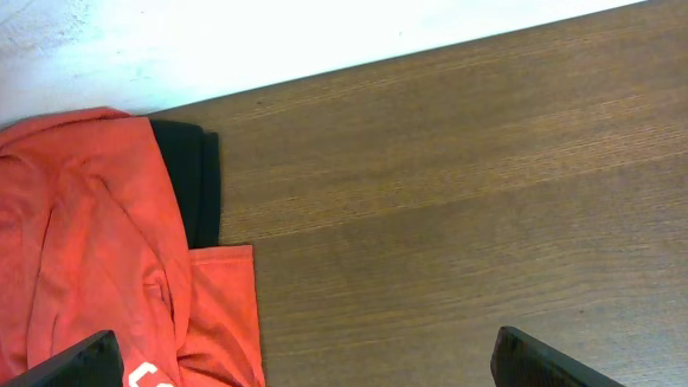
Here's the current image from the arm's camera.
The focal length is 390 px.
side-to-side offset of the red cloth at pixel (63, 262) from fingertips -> Should be 0.217 meters to the left.
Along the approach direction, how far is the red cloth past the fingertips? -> 0.211 meters ahead.
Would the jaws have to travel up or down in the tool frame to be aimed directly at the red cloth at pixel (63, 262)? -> Go down.
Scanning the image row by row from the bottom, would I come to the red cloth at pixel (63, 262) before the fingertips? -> No.
